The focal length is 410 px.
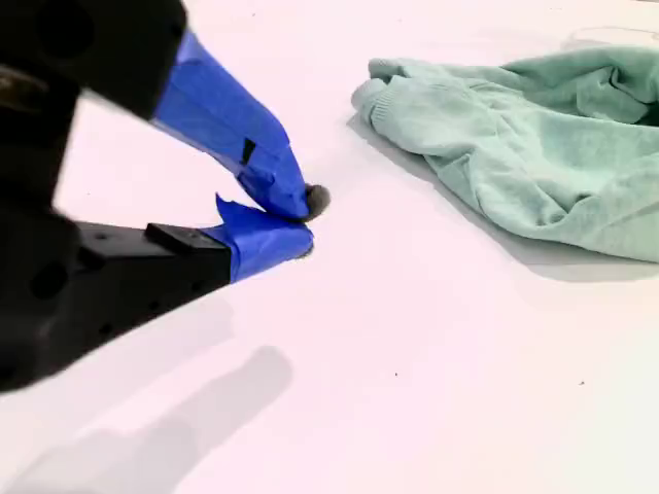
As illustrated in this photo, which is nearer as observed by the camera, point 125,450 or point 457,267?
point 125,450

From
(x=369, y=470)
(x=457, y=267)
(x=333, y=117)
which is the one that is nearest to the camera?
(x=369, y=470)

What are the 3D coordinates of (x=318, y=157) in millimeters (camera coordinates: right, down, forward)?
(-9, -59, 253)

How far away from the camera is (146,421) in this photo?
0.145m

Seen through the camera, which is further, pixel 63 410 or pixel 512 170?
pixel 512 170

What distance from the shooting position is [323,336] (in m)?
0.167

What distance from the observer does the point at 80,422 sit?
5.68 inches

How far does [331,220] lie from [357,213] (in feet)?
0.050

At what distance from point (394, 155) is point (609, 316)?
5.60 inches

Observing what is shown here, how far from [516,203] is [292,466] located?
0.158 metres

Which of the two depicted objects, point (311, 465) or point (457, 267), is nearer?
point (311, 465)

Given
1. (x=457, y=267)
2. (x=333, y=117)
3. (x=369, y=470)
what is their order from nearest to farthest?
(x=369, y=470), (x=457, y=267), (x=333, y=117)

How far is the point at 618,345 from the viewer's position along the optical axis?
6.53 inches

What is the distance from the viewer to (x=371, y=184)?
0.233 meters

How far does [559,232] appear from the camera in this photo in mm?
187

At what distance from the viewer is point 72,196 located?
223 mm

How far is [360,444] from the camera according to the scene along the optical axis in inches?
5.52

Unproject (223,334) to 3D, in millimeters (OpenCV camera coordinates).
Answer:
(-45, 34, 168)

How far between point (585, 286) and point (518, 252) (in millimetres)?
32

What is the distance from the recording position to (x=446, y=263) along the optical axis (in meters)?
0.192

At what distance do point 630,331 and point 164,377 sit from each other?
0.192 meters

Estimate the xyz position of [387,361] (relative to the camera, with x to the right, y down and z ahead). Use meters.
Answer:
(0.022, 0.043, 0.160)

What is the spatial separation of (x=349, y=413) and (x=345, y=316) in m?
0.041
